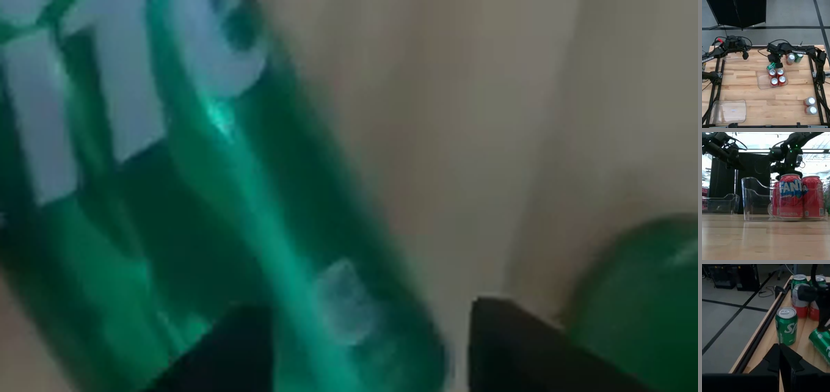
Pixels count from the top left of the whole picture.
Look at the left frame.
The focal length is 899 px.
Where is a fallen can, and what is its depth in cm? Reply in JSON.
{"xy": [147, 155], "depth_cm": 13.3}
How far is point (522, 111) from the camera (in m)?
0.209
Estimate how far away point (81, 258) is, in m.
0.138
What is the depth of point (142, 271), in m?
0.137
